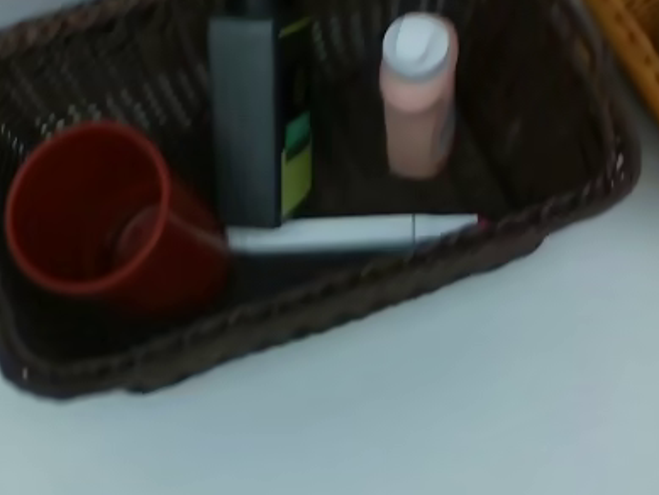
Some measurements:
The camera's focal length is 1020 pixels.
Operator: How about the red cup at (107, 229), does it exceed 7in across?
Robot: No
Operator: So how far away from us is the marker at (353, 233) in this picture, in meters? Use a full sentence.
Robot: In this image, the depth of the marker at (353, 233) is roughly 0.520m.
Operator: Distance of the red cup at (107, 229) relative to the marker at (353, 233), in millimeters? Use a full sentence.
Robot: As the crow flies, the marker at (353, 233) to the red cup at (107, 229) is 125mm.
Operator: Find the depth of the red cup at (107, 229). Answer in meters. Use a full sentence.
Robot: From the lens, the red cup at (107, 229) is about 0.525m away.
